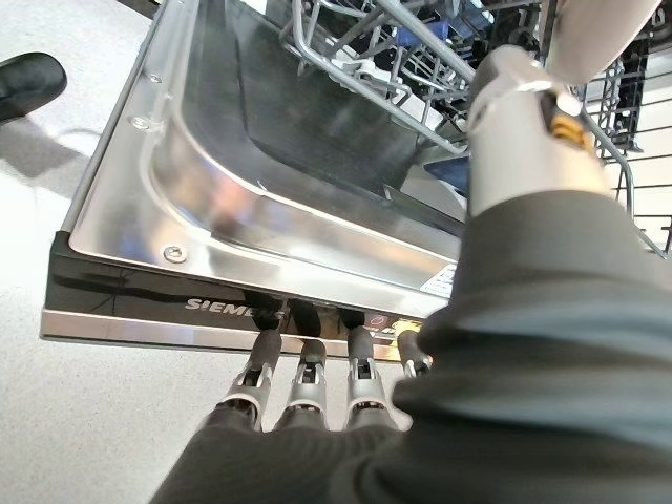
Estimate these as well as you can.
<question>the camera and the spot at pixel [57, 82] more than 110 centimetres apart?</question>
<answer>no</answer>
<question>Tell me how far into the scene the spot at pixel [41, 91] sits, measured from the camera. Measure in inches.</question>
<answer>18 inches</answer>
